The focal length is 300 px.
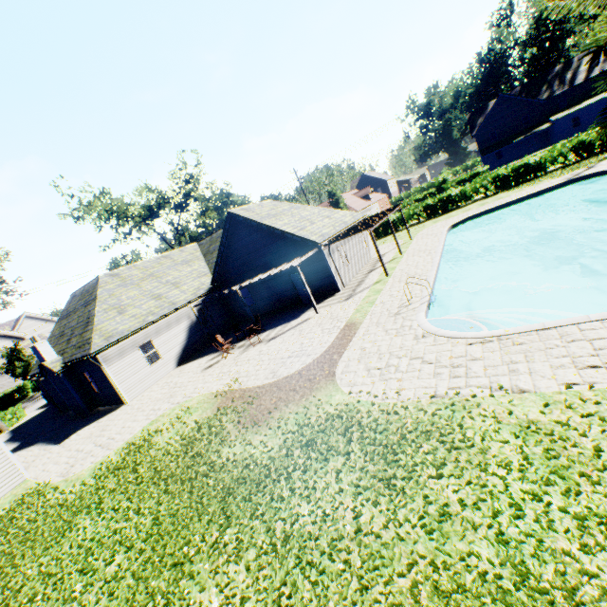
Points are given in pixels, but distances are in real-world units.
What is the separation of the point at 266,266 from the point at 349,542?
60.1 ft

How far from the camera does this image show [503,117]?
54.1 m

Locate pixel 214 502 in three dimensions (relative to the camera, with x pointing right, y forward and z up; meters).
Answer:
(-1.98, 6.77, -4.43)

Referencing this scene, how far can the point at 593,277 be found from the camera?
1299cm

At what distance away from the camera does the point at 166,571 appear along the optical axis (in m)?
5.61

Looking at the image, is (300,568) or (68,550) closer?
(300,568)

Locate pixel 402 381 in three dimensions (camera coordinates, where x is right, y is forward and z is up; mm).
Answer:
(2595, 7945, -2048)

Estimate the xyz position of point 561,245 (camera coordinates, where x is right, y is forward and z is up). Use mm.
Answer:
(15670, 18469, 3549)

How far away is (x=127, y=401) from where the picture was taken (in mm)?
17156

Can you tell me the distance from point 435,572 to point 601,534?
197 centimetres

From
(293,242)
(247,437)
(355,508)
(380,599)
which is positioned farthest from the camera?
(293,242)

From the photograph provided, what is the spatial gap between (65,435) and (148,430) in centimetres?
847

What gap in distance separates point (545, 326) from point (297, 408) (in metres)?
6.80

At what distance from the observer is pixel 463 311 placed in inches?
595

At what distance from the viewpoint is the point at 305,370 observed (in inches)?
439

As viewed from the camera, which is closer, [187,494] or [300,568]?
[300,568]

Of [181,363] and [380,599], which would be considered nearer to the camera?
[380,599]

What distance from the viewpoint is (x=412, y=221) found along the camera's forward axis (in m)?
33.5

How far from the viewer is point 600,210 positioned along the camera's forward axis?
67.1 ft

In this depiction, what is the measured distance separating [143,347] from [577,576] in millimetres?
20325

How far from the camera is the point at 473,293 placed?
1681 centimetres

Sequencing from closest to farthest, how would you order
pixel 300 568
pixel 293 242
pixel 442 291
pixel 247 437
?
pixel 300 568 < pixel 247 437 < pixel 442 291 < pixel 293 242

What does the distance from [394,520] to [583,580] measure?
218cm
